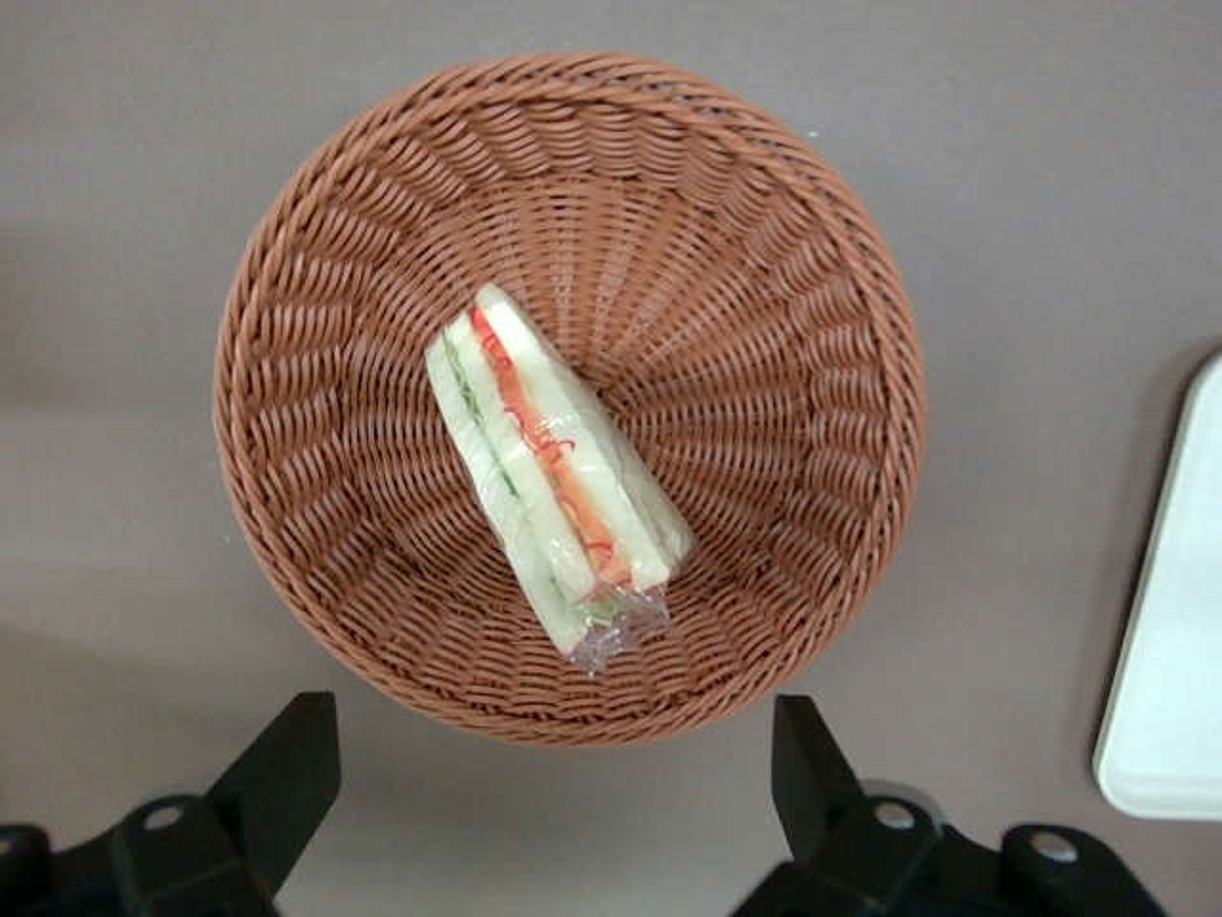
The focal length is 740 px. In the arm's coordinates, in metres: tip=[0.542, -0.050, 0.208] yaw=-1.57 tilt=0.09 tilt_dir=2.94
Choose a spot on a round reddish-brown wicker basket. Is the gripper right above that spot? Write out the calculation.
Round reddish-brown wicker basket: at (802, 287)
Spot straight below the gripper: (582, 560)
Offset right in the image ≈ 0.091 m
Offset up in the image ≈ 0.086 m
Image right, in the arm's axes = (cos(yaw), sin(yaw)) = (cos(-1.57), sin(-1.57)) = (0.001, -1.000)
Image up, in the arm's axes = (-sin(yaw), cos(yaw)) = (1.000, 0.001)
Move = offset right · image right + offset up · image up = 0.091 · (0.001, -1.000) + 0.086 · (1.000, 0.001) = (0.086, -0.091) m
New position = tip + move = (0.542, -0.050) + (0.086, -0.091) = (0.628, -0.141) m
Distance to move = √(0.086² + (-0.091)²) = 0.125 m
Lined up (within 0.02 m)? 0.125 ≥ 0.02, so no
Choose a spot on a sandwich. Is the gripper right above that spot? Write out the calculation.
Sandwich: at (550, 470)
Spot straight below the gripper: (582, 560)
Offset right in the image ≈ -0.012 m
Offset up in the image ≈ 0.024 m
Image right, in the arm's axes = (cos(yaw), sin(yaw)) = (cos(-1.57), sin(-1.57)) = (0.001, -1.000)
Image up, in the arm's axes = (-sin(yaw), cos(yaw)) = (1.000, 0.001)
Move = offset right · image right + offset up · image up = -0.012 · (0.001, -1.000) + 0.024 · (1.000, 0.001) = (0.024, 0.012) m
New position = tip + move = (0.542, -0.050) + (0.024, 0.012) = (0.566, -0.038) m
Distance to move = √(0.024² + 0.012²) = 0.027 m
Lined up (within 0.02 m)? 0.027 ≥ 0.02, so no
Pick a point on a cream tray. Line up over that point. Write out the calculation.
Cream tray: at (1169, 629)
Spot straight below the gripper: (582, 560)
Offset right in the image ≈ 0.299 m
Offset up in the image ≈ -0.091 m
Image right, in the arm's axes = (cos(yaw), sin(yaw)) = (cos(-1.57), sin(-1.57)) = (0.001, -1.000)
Image up, in the arm's axes = (-sin(yaw), cos(yaw)) = (1.000, 0.001)
Move = offset right · image right + offset up · image up = 0.299 · (0.001, -1.000) + (-0.091) · (1.000, 0.001) = (-0.091, -0.299) m
New position = tip + move = (0.542, -0.050) + (-0.091, -0.299) = (0.451, -0.349) m
Distance to move = √((-0.091)² + (-0.299)²) = 0.313 m
Lined up before moving (within 0.02 m)? 0.313 ≥ 0.02, so no
